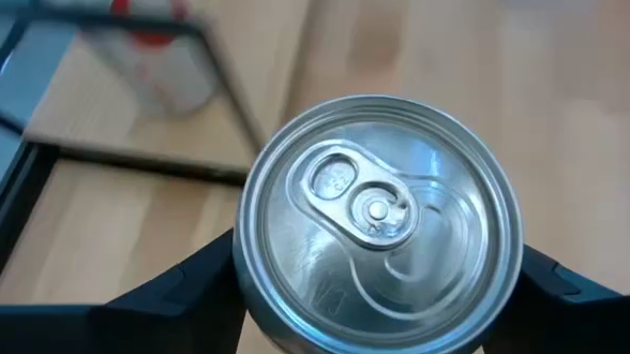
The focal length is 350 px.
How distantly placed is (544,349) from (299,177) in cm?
5.7

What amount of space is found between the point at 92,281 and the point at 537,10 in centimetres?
47.4

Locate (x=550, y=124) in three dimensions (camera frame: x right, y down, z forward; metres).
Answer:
(0.202, -0.045, 0.299)

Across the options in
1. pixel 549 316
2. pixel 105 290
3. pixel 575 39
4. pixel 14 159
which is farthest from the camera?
pixel 575 39

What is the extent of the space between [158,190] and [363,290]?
26.2 centimetres

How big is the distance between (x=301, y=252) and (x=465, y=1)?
379mm

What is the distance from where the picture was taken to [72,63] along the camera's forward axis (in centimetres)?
29.5

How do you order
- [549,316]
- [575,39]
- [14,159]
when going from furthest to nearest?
[575,39]
[14,159]
[549,316]

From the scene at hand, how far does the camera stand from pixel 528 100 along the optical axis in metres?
0.309

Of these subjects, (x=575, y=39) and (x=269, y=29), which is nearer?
(x=269, y=29)

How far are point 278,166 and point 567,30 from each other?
387 mm

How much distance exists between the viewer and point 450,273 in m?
0.072

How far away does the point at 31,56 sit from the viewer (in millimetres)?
1368

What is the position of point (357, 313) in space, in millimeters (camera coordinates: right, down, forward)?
(8, 27, 68)

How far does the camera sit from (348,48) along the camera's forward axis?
1.111ft

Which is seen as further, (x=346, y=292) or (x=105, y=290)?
(x=105, y=290)

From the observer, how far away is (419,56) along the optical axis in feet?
1.089

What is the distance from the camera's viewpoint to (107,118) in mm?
266

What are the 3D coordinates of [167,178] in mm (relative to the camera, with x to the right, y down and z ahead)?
(-126, 1, 293)

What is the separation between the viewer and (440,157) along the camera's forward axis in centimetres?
8.1

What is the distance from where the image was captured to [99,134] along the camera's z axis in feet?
0.853

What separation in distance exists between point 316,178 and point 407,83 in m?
0.271

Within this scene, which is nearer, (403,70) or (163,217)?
(163,217)
